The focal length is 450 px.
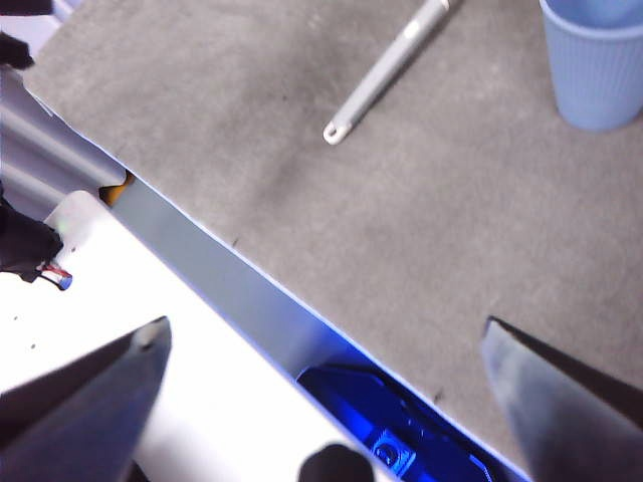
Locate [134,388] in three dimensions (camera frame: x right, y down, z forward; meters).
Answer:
(-0.037, 0.028, 0.086)

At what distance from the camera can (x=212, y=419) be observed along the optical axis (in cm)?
36.0

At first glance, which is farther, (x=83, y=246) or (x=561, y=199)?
(x=83, y=246)

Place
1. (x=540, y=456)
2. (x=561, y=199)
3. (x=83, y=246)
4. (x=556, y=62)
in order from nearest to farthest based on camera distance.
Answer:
(x=540, y=456) < (x=556, y=62) < (x=561, y=199) < (x=83, y=246)

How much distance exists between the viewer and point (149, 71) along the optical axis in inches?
22.49

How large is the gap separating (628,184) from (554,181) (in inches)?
1.78

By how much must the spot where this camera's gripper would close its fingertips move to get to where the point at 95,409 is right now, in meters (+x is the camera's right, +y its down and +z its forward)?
(-0.037, 0.001, -0.060)

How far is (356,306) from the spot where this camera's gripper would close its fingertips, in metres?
0.218

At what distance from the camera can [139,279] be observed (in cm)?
43.9

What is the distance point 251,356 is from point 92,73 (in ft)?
1.583

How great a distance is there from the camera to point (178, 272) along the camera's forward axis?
435mm

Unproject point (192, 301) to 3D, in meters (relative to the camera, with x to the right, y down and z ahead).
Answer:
(-0.123, 0.056, 0.407)

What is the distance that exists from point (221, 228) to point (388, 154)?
171 mm

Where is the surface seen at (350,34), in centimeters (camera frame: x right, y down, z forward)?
(2.1, -20.9, 46.2)

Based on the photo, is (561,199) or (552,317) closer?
(552,317)

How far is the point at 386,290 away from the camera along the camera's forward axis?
1.129 ft

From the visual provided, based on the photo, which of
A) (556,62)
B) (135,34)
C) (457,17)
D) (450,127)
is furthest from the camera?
(135,34)

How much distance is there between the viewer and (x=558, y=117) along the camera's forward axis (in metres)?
0.344

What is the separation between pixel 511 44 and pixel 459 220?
0.165m

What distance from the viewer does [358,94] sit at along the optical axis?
0.411 metres

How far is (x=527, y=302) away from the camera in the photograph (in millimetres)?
303

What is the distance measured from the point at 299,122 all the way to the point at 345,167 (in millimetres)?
78

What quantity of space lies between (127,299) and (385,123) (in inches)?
11.56

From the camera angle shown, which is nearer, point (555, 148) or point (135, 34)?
point (555, 148)

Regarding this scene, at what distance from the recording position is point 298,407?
1.115 ft

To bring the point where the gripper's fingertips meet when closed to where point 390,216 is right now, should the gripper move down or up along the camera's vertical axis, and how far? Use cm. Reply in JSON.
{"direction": "up", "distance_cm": 4.5}

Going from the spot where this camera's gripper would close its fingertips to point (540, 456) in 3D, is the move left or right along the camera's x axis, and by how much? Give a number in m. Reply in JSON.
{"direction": "right", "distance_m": 0.038}
